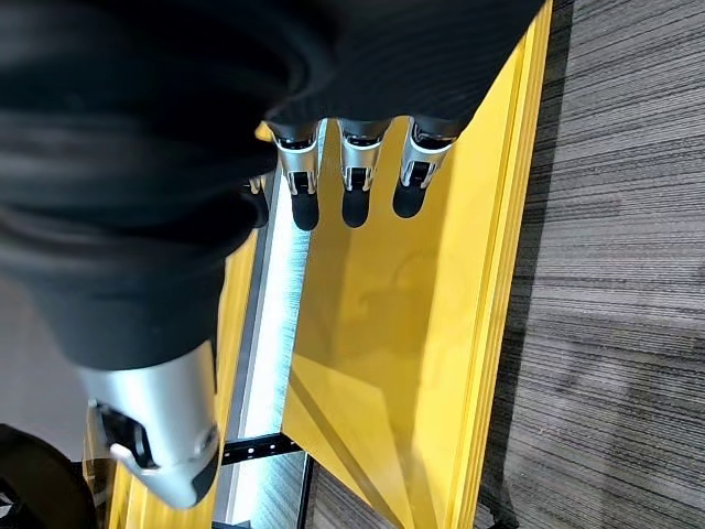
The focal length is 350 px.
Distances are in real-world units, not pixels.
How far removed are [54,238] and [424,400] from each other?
22.62 inches

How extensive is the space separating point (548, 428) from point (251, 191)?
713 mm

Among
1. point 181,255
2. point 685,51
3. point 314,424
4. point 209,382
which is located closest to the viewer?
point 181,255

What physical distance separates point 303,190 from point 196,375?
0.115 meters

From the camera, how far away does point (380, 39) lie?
0.202 feet

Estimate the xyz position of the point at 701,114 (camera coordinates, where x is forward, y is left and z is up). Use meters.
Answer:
(0.487, -0.522, 0.240)

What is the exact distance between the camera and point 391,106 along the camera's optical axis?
0.273ft

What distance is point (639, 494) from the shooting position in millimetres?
517

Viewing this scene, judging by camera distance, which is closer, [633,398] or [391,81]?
[391,81]

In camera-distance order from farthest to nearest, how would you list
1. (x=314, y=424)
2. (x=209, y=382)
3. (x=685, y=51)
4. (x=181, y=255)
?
(x=314, y=424) > (x=685, y=51) > (x=209, y=382) > (x=181, y=255)

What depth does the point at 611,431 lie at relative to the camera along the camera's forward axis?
0.546 metres

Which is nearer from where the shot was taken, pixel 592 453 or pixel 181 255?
pixel 181 255

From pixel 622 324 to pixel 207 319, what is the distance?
0.672 m

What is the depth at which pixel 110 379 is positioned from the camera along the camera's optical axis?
6.9 cm

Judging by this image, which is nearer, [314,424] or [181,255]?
[181,255]

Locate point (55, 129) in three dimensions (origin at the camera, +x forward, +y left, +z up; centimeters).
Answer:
(4.6, 3.7, 2.0)

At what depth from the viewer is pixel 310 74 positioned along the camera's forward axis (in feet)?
0.215

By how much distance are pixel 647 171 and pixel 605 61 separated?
0.203m

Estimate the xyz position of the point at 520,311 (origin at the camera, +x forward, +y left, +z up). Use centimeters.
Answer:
(65.0, -34.3, -5.5)

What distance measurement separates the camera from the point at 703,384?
47.4 cm

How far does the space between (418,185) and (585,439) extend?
0.618 m

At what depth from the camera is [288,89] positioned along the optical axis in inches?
2.56

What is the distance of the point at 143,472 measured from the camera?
8.2cm
